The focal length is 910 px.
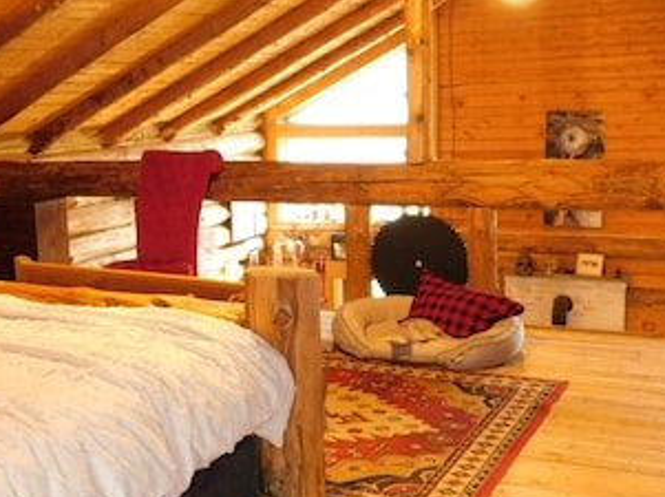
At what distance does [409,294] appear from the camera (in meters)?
5.62

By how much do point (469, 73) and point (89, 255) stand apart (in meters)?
4.20

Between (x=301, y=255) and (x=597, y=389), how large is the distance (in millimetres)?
6371

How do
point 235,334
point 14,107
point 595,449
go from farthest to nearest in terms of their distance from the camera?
point 14,107 → point 595,449 → point 235,334

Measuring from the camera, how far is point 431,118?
208 inches

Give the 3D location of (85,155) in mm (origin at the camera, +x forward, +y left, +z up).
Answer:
(7068, 1964, 736)

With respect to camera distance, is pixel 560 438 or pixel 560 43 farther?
pixel 560 43

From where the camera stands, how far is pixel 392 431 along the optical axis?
363 centimetres

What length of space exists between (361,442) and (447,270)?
89.0 inches

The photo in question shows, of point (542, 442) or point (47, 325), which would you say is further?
point (542, 442)

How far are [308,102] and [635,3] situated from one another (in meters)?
3.38

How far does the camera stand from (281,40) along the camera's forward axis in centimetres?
707

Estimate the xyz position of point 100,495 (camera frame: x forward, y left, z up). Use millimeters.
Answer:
(1662, 432, -460)

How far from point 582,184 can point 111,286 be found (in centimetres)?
247

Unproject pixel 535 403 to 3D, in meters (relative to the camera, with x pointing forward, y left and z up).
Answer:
(3.96, -0.86, -0.66)

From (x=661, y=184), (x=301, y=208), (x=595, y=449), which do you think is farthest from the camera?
(x=301, y=208)

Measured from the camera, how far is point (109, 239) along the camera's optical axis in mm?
7720

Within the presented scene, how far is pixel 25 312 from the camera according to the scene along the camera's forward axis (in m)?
2.45

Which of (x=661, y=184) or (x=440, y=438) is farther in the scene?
(x=661, y=184)

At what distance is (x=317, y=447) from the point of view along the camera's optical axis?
2.48 meters

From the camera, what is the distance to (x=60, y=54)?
207 inches

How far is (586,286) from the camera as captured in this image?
8788 millimetres

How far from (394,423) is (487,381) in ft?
2.35
